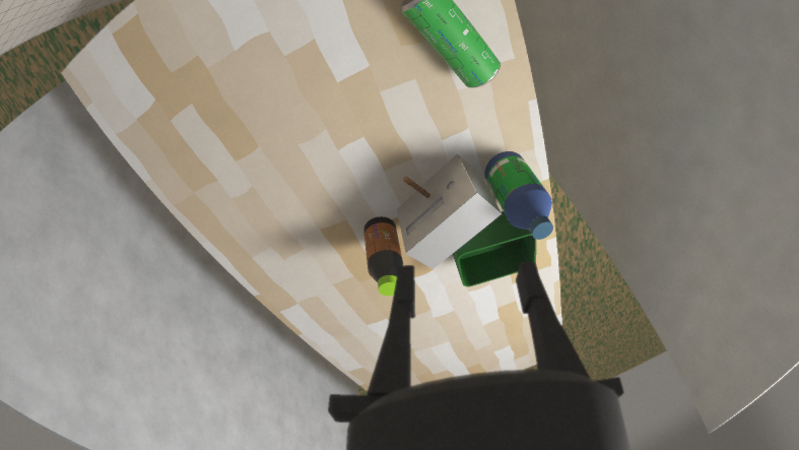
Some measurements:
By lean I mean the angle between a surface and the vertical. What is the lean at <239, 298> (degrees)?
0 degrees

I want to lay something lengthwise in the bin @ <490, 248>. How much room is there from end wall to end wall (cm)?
13 centimeters

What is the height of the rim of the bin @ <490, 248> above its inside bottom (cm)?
6 centimeters

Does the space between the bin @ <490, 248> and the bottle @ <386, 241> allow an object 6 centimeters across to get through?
yes

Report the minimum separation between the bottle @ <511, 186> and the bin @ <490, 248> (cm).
5 centimeters

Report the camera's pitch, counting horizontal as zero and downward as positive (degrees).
49 degrees

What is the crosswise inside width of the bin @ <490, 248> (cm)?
8 centimeters

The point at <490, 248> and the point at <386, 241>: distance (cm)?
22 centimeters

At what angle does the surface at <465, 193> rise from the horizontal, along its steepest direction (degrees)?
89 degrees

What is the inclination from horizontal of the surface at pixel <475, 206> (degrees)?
0 degrees

